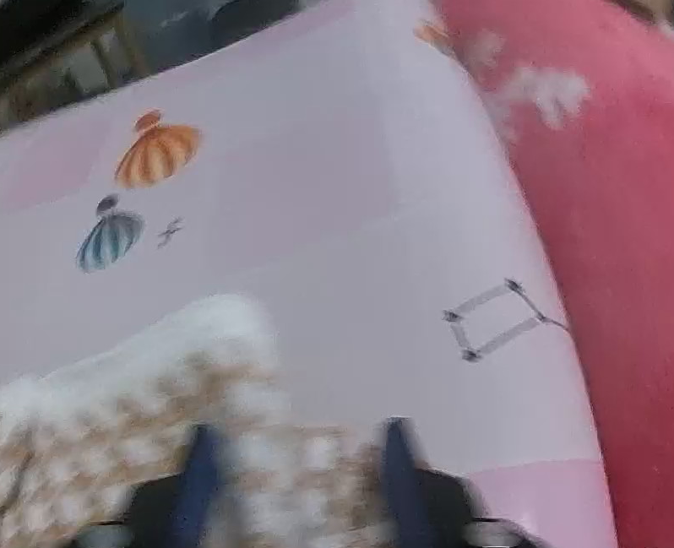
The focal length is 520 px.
Answer this for the image: the point at 410,301 closer to the camera than the point at 20,347? Yes.
distance camera the point at 146,69 39.1 inches.
Looking at this photo, what's the depth of the point at 609,71? 7.7 inches.
